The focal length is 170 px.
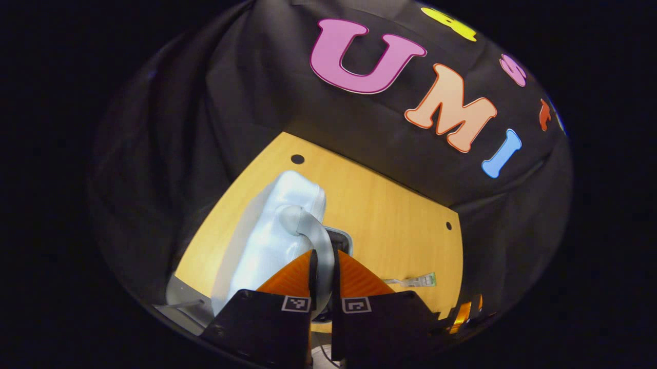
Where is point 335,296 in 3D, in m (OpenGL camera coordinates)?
(0.004, -0.068, -0.071)

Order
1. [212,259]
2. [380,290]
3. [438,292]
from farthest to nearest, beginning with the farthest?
[438,292]
[212,259]
[380,290]

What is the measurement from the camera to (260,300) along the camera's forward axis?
0.197ft

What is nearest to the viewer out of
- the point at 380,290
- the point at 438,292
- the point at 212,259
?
the point at 380,290

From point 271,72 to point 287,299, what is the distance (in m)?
0.676

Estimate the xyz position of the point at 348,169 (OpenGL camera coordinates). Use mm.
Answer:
(79, 78, -635)

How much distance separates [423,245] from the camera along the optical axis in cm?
49.9

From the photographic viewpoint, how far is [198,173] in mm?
605

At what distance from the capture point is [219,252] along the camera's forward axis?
301 mm

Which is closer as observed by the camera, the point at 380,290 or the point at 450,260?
the point at 380,290

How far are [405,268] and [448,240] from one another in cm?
30.8

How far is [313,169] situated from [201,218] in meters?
0.712

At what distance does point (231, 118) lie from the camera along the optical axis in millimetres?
603

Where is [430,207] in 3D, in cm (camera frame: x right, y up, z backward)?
(46.8, -10.6, -64.4)

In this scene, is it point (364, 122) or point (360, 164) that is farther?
point (360, 164)

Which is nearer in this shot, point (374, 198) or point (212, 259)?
point (212, 259)

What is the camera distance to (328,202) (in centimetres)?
51.8

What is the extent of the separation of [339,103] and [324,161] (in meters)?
0.256

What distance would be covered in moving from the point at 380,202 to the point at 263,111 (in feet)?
2.063

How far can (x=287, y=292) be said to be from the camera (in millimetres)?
75

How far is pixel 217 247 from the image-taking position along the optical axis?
30.7cm

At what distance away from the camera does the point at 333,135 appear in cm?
59.1

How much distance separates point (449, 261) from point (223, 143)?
1.214m
